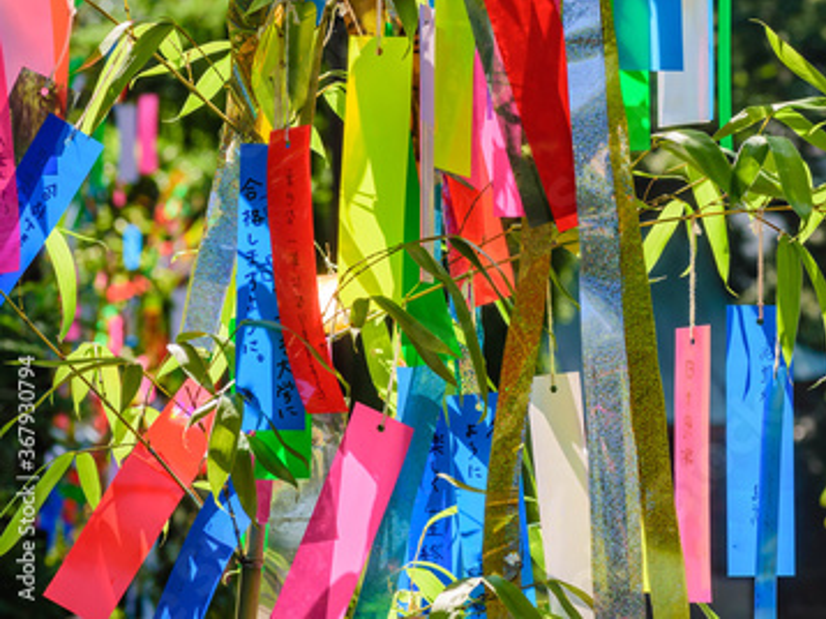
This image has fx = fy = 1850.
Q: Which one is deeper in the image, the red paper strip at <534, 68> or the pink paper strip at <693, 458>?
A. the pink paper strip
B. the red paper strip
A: A
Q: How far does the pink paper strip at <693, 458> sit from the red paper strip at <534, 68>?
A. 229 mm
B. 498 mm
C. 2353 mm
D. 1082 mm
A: B
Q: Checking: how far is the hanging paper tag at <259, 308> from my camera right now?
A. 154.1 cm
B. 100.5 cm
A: A
